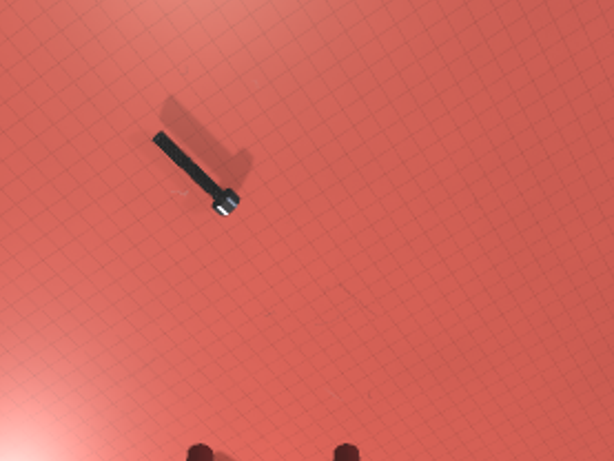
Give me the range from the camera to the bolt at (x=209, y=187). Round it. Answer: 33 centimeters from the camera.
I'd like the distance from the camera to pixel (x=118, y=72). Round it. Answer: Pixel (x=118, y=72) sits about 31 centimeters away.
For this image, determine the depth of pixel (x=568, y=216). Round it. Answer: Maybe 37 centimeters.
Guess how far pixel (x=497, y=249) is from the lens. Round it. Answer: 37 centimeters or so.
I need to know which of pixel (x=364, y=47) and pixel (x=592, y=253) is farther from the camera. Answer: Looks like pixel (x=592, y=253).
